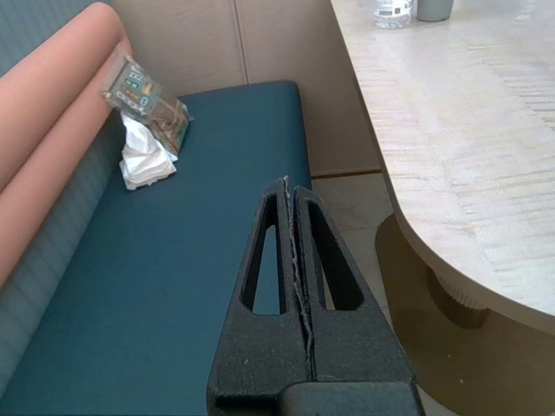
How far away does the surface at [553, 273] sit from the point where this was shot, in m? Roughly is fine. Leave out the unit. 0.32
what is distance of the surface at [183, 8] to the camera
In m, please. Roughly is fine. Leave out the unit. 1.31
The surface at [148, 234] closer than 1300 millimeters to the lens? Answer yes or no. yes
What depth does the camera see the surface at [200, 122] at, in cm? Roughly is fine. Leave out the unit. 126
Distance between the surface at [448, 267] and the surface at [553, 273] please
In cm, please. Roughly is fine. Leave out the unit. 7
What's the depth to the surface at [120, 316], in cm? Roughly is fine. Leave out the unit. 72
